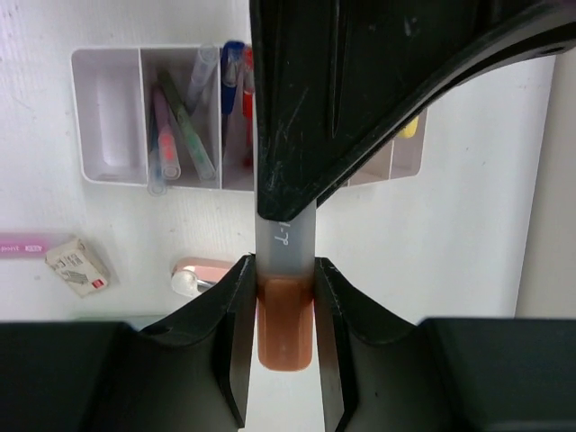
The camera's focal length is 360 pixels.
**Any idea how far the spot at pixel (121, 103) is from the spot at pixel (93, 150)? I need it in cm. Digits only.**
5.4

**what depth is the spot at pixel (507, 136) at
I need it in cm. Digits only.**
44.5

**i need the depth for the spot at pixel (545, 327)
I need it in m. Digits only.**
0.033

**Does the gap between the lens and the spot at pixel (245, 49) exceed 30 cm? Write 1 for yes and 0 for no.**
0

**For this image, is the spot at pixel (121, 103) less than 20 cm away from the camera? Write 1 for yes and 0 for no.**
0

